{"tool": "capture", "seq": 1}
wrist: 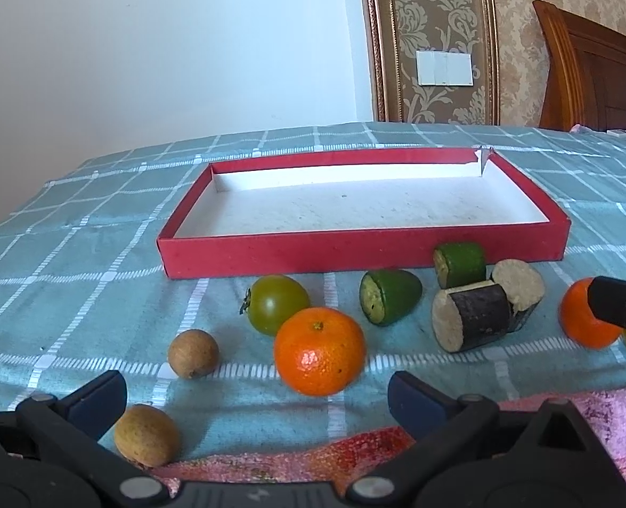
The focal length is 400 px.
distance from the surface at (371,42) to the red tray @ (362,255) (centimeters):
75.6
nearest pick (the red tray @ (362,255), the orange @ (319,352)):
orange
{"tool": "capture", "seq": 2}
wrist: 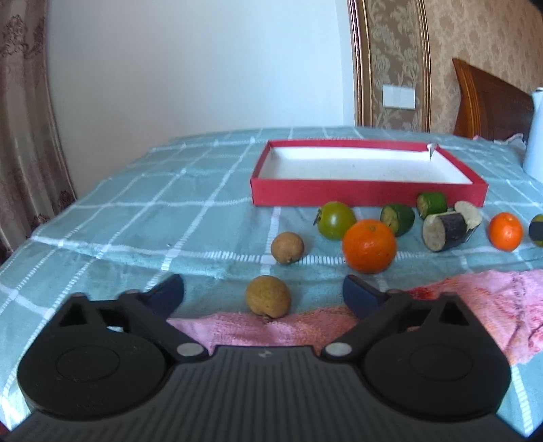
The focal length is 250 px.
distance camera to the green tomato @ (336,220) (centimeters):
21.4
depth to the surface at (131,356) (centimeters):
5.2
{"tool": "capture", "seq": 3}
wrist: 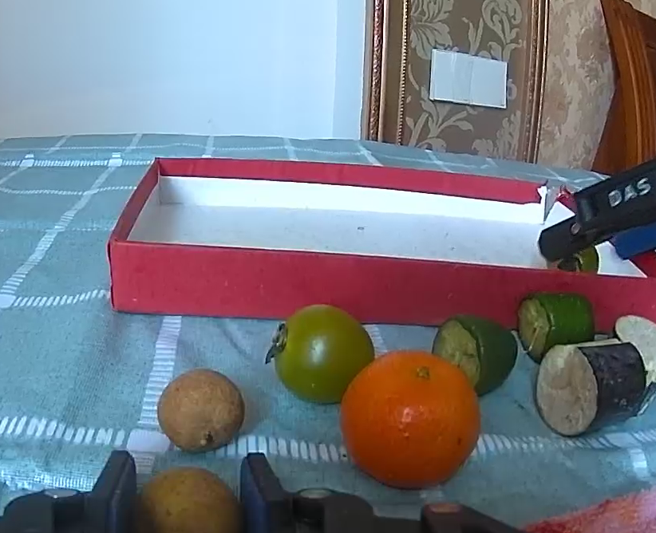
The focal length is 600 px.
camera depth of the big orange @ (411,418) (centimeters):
16.6
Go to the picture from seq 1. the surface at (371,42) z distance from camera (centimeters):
83.1
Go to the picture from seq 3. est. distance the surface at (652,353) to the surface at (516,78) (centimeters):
97.1
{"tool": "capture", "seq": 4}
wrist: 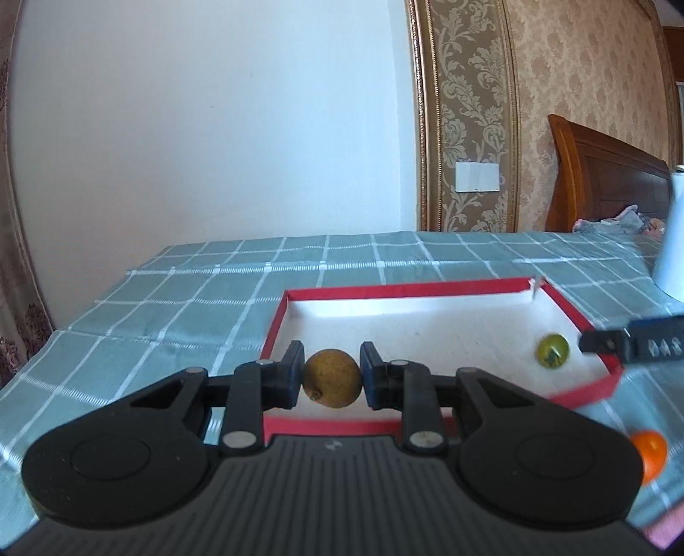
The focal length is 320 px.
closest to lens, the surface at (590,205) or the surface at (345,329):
surface at (345,329)
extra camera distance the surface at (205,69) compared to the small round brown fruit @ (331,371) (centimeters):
54.8
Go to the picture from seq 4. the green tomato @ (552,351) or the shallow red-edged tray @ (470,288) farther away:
shallow red-edged tray
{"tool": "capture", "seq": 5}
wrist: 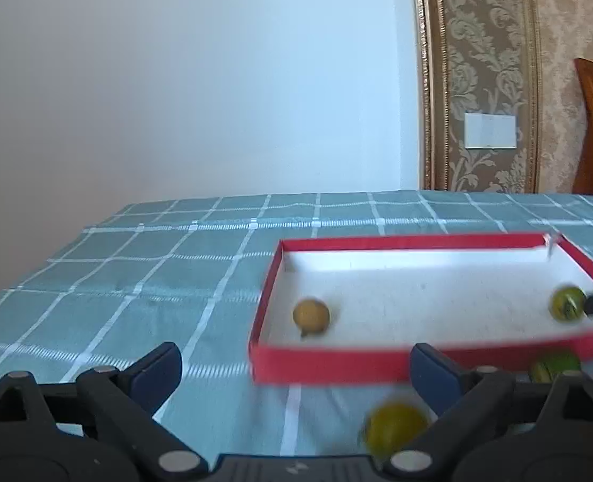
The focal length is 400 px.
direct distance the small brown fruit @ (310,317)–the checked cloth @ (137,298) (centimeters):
19.2
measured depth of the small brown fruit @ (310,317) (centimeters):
29.7
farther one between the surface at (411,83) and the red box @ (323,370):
surface at (411,83)
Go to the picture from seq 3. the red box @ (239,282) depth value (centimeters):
26.0
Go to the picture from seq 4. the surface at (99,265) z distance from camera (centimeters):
77.4
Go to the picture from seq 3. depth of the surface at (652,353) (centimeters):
22.2
